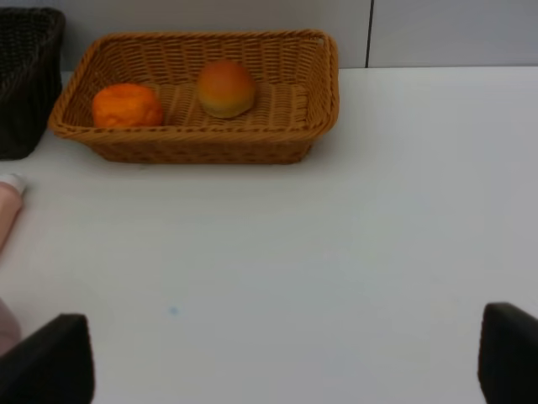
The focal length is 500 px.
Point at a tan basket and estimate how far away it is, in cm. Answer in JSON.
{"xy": [292, 65], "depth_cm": 61.9}
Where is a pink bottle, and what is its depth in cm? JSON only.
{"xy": [12, 183], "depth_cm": 50.8}
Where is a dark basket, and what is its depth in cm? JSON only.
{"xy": [30, 31], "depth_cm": 61.6}
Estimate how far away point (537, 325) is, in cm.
10.3
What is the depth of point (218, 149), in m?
0.515
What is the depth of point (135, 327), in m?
0.421
